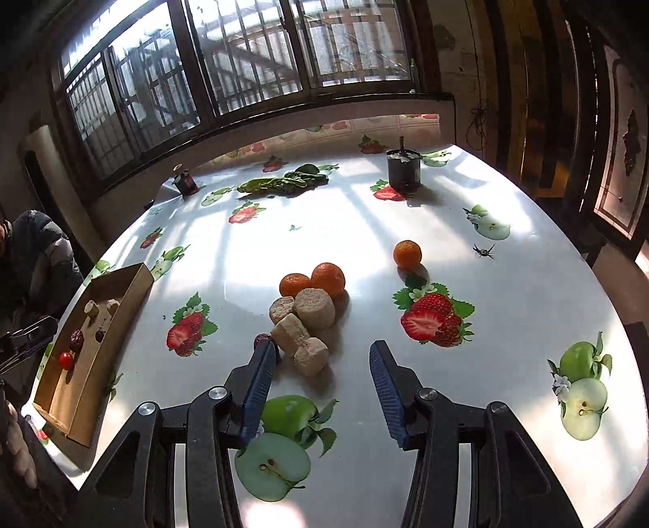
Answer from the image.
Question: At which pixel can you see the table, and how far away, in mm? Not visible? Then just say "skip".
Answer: column 507, row 284, 210 mm

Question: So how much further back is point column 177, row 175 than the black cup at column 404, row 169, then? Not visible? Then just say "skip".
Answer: ~257 mm

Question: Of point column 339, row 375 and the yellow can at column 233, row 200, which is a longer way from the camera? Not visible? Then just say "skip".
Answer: skip

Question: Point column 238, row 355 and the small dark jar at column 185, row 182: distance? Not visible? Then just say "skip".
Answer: ~646 mm

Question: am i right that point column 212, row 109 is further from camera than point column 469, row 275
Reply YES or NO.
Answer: YES

